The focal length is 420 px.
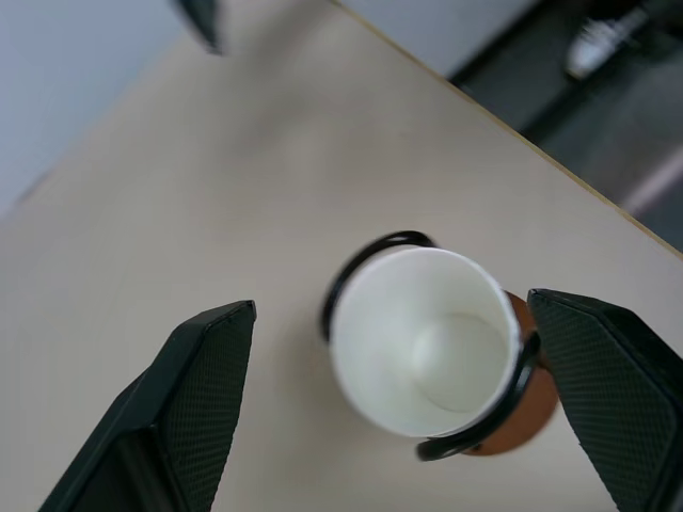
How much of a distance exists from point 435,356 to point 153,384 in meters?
0.21

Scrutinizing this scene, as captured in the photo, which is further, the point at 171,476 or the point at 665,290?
the point at 665,290

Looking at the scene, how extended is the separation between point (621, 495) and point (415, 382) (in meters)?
0.18

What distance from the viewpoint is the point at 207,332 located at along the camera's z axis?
0.08m

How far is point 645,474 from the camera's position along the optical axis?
0.07 m

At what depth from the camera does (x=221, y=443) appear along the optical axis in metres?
0.08

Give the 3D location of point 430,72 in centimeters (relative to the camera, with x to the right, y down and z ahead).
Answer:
(7.0, -14.8, 33.2)

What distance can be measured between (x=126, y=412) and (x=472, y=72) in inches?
43.24

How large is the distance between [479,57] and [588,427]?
106.3 cm

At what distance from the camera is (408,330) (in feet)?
0.80

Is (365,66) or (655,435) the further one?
(365,66)

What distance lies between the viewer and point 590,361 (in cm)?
7.8

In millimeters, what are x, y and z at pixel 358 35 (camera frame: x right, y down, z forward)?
(15, -199, 372)

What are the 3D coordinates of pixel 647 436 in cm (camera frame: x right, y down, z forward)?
(4.7, 2.8, 6.4)

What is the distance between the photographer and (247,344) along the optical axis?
99mm

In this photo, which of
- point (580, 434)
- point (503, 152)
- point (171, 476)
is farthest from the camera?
point (503, 152)

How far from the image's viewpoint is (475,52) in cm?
95.7

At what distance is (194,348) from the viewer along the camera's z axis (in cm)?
7.2

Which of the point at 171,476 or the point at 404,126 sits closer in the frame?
the point at 171,476

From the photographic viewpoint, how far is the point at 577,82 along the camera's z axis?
3.143 ft

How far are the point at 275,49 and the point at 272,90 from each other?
48 mm

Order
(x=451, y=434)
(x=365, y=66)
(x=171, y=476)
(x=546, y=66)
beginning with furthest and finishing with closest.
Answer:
(x=546, y=66)
(x=365, y=66)
(x=451, y=434)
(x=171, y=476)

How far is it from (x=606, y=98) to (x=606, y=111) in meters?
0.03
